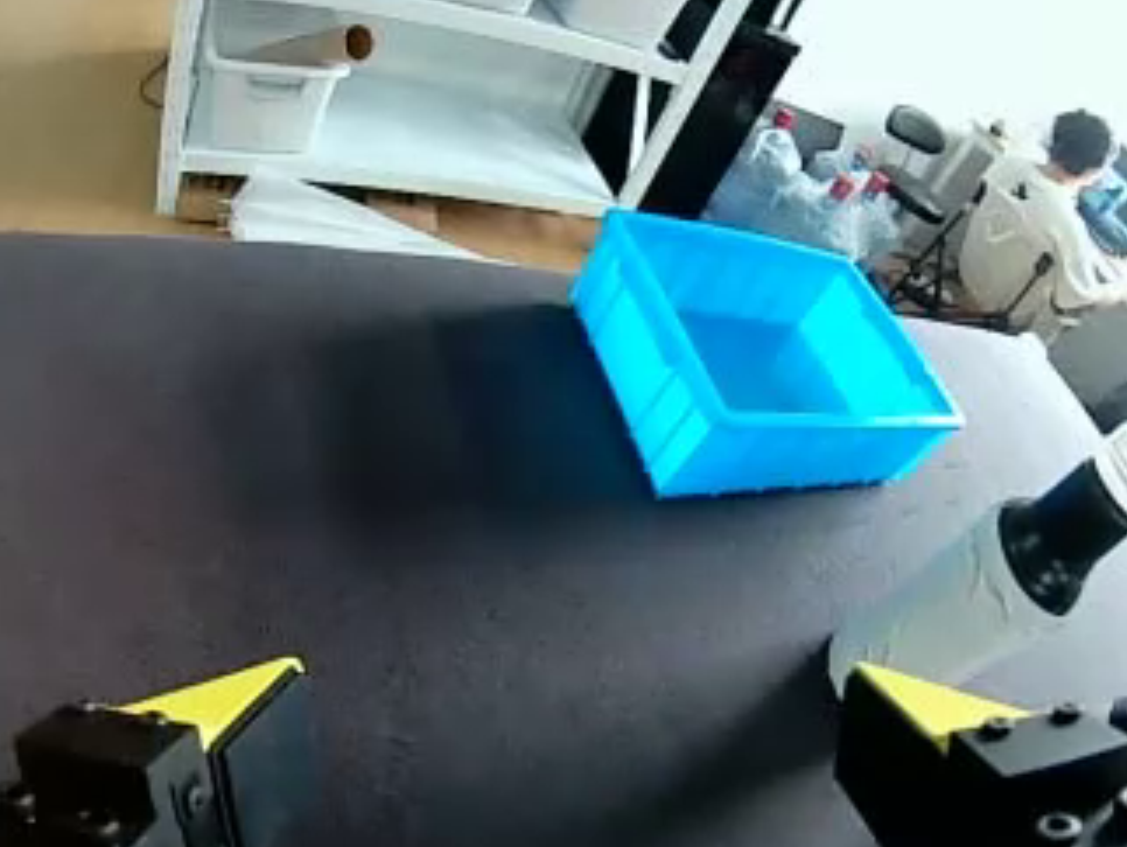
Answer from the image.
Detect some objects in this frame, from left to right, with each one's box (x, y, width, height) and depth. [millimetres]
- white metal shelf: [186, 70, 426, 147]; 1616 mm
- white storage bin: [189, 42, 161, 112]; 1291 mm
- cardboard tube: [245, 24, 129, 42]; 1280 mm
- blue plastic bin: [574, 210, 388, 287]; 507 mm
- clear bottle: [704, 108, 98, 123]; 2011 mm
- black office chair: [882, 105, 66, 123]; 2105 mm

